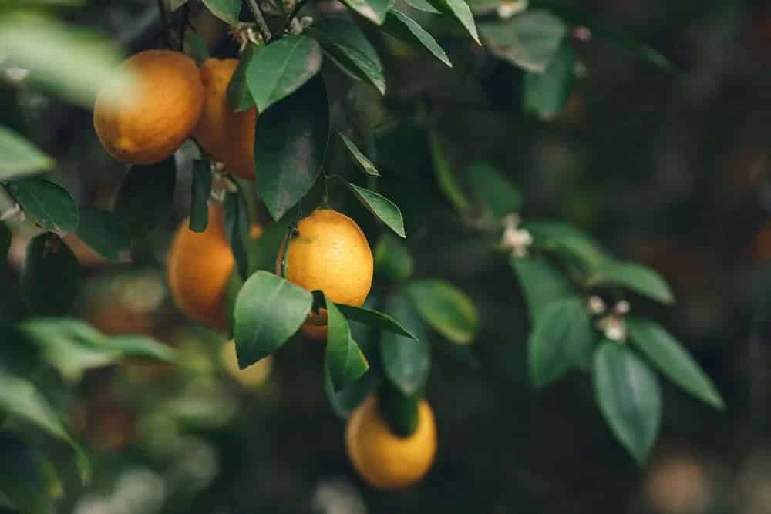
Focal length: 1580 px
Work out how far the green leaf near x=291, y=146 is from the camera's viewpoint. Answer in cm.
around 76.0 cm

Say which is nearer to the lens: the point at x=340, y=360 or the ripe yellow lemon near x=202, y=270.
the point at x=340, y=360

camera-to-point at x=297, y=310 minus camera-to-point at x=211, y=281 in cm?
around -23.8 cm

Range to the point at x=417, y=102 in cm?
around 108.6 cm

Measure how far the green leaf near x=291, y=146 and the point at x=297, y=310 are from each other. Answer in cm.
around 9.0 cm

